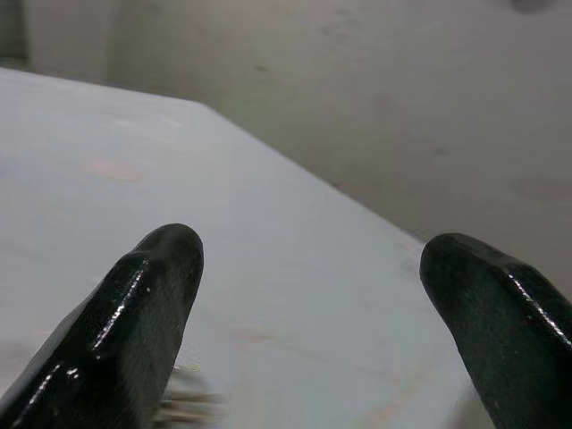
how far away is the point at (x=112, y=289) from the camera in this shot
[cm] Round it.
About 7 cm from the camera.
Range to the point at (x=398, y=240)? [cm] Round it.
The camera is 51 cm from the point at (x=398, y=240).
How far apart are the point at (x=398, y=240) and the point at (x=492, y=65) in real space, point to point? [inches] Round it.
That's roughly 22 in.
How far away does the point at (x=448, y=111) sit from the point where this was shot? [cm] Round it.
Close to 81 cm.
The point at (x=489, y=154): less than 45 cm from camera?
nope
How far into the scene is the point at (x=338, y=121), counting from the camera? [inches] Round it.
Close to 36 in.
